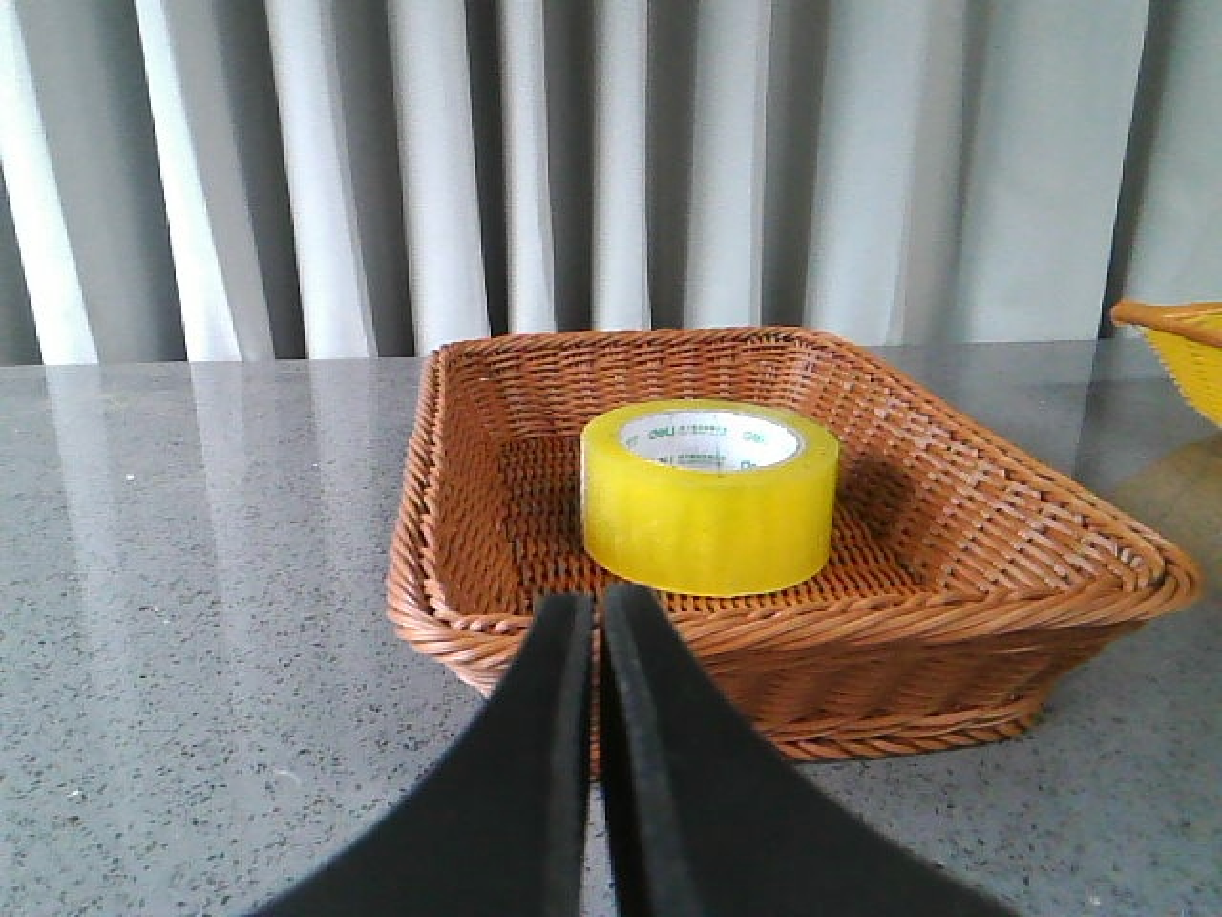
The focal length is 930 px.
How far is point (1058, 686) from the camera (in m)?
0.34
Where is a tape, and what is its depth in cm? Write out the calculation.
Location: (707, 495)
Edges: (583, 497), (833, 497)
Apparent size = 833 - 583 = 250 px
Real size ≈ 10.3 cm
Distance = focal length * real size / apparent size = 930 * 10.3 / 250 = 38.3 cm
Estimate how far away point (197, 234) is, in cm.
71.7
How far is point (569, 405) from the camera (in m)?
0.55
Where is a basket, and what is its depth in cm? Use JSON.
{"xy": [978, 574], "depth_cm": 36.2}
